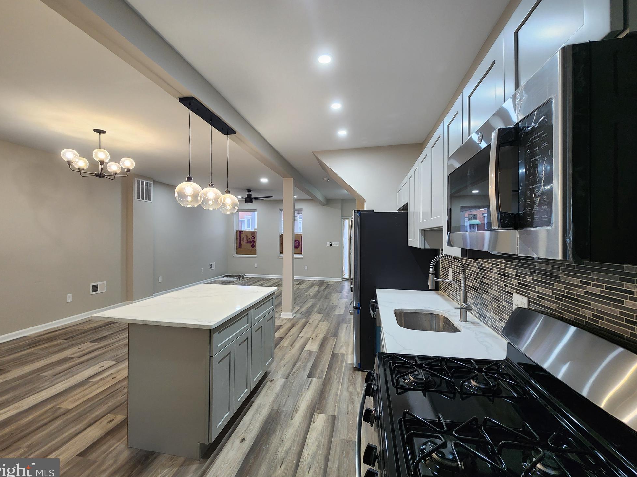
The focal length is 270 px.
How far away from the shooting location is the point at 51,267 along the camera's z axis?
158 inches

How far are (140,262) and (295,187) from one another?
3484 mm

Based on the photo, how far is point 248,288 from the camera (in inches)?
111

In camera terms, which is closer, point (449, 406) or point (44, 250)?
point (449, 406)

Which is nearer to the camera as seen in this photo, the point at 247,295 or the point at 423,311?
the point at 423,311

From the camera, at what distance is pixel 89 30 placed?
1.35 meters

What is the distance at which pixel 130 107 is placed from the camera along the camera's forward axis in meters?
2.56

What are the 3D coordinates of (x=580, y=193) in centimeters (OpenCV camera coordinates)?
(46, -8, 49)

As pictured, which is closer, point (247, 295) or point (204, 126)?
point (247, 295)

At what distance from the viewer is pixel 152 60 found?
159cm

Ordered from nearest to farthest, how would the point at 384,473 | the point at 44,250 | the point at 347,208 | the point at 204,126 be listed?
1. the point at 384,473
2. the point at 204,126
3. the point at 44,250
4. the point at 347,208

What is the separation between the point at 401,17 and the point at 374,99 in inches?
37.2

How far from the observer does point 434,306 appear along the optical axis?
214 centimetres

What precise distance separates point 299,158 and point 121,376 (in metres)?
3.53

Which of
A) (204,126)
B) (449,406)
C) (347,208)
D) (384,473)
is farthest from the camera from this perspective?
(347,208)

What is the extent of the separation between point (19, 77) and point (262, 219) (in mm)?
7008

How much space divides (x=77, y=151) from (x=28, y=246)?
149 centimetres

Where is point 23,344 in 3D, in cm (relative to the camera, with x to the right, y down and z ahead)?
(-371, 134, 340)

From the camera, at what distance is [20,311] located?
3644 millimetres

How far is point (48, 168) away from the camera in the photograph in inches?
155

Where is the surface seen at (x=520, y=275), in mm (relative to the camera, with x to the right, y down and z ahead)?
(920, 168, 1271)

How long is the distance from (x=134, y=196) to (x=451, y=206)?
19.3 ft

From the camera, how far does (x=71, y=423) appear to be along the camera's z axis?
203 cm
